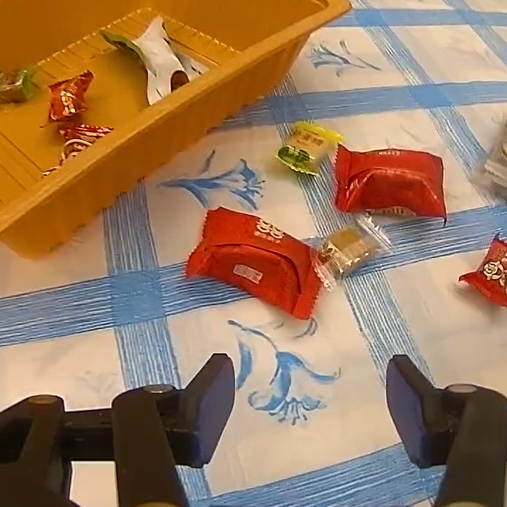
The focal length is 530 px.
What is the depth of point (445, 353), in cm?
25.0
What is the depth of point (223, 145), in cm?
31.6
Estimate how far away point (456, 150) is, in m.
0.34
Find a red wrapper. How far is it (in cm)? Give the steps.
Pixel: (240, 250)
Opposite edges: (200, 238), (320, 283)
Size in pixels = sqrt((320 - 200)**2 + (283 - 238)**2) = 128 px
True size ~ 6.2 cm
Distance from the camera = focal length * true size / size in pixels = 530 * 6.2 / 128 = 25.7 cm
